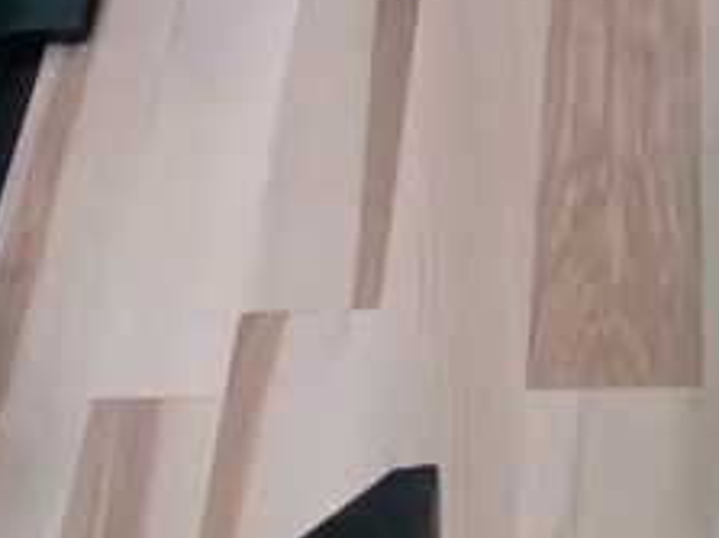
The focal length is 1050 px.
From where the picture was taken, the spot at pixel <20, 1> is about 16 in away.
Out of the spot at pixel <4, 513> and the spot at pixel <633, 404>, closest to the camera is the spot at pixel <633, 404>.
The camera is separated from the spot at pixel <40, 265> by 14 in.
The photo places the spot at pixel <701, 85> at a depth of 12 in.
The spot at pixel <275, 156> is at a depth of 13 in.
